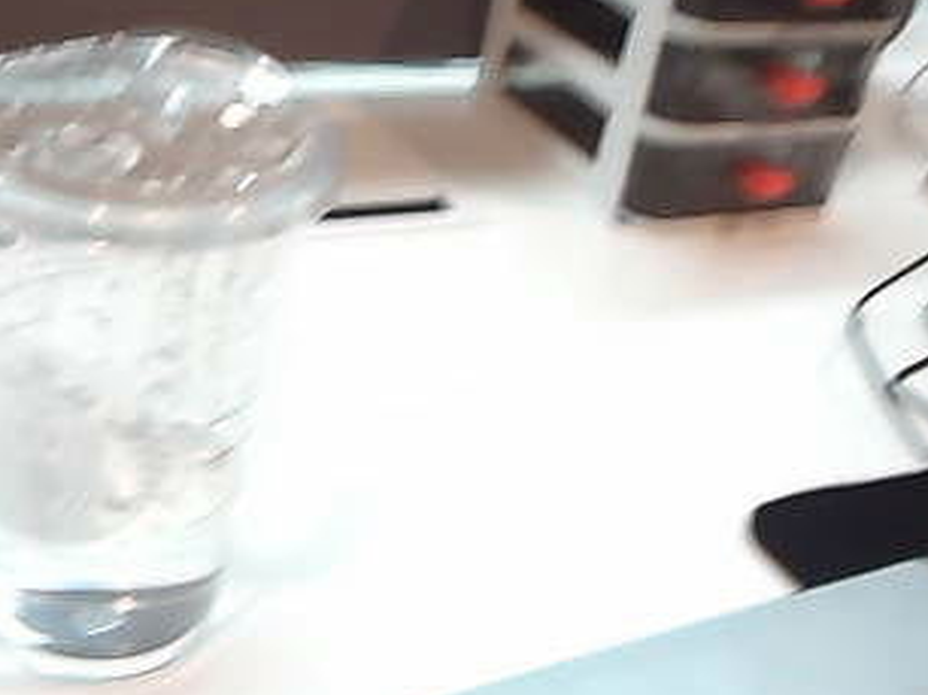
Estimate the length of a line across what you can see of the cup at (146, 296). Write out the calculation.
Real size ≈ 16.1 cm
Endpoints: (117, 34), (187, 646)
Size in pixels = √((187 - 117)² + (646 - 34)²) = 616 px
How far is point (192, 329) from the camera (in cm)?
30.6
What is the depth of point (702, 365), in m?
0.551
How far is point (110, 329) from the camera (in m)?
0.299
